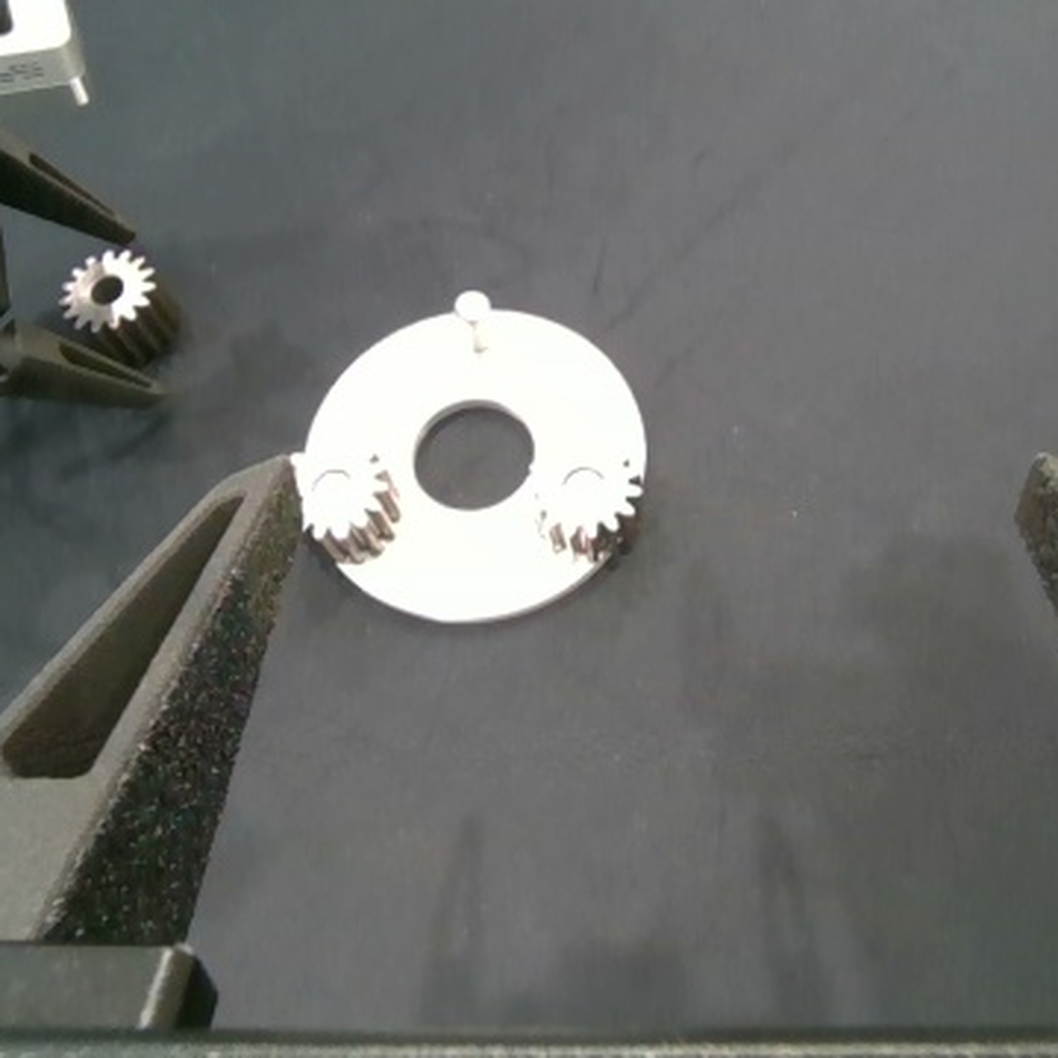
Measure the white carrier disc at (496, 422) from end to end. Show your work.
Real span ≈ 13.7 cm
Edges: (403, 610), (547, 321)
Span in pixels = √((547 − 403)² + (610 − 321)²) = 323 px
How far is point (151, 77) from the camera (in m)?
0.489
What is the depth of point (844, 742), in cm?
33.9
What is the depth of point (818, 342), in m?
0.403
